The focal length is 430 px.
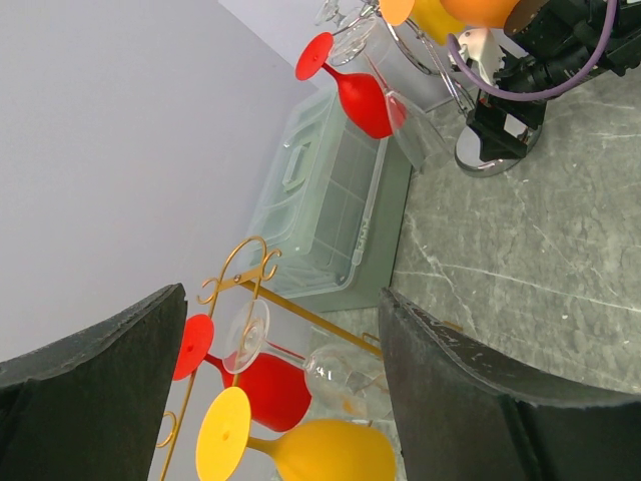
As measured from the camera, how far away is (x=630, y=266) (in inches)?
19.92

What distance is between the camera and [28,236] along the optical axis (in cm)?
61.0

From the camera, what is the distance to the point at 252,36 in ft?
3.046

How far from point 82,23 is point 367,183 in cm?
55.5

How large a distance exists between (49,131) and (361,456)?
25.31 inches

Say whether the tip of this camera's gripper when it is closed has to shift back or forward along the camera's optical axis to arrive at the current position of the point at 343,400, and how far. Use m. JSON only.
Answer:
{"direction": "forward", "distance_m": 0.286}

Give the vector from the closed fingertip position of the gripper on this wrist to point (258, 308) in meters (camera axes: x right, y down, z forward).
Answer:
(-0.044, 0.046, 0.258)

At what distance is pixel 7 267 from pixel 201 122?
412 millimetres

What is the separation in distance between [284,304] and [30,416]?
44.0 centimetres

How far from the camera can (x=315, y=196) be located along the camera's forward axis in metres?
0.706

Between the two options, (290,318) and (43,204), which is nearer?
(43,204)

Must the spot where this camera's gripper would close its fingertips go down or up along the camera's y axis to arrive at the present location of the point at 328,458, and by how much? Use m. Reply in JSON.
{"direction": "down", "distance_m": 0.173}

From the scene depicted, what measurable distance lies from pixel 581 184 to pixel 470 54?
234 mm

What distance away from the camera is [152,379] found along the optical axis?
4.45 inches

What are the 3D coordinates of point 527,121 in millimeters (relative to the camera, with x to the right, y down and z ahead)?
(272, -156, 582)

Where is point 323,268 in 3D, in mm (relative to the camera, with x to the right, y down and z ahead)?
(3, 43, 673)

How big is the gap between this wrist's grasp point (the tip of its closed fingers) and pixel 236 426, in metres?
0.238

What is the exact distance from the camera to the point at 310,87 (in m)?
1.012

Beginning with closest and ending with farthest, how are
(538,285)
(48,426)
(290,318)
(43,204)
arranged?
(48,426), (538,285), (43,204), (290,318)

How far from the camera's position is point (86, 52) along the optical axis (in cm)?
70.3

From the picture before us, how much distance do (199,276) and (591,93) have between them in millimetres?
684

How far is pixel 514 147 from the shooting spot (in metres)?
0.598

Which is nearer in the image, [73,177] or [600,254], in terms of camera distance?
[600,254]

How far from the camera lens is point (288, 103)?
963mm

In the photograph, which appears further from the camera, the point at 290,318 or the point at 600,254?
the point at 290,318

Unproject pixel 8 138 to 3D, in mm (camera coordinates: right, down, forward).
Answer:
(-465, -152, 615)

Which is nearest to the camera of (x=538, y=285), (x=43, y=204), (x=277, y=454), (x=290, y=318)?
(x=277, y=454)
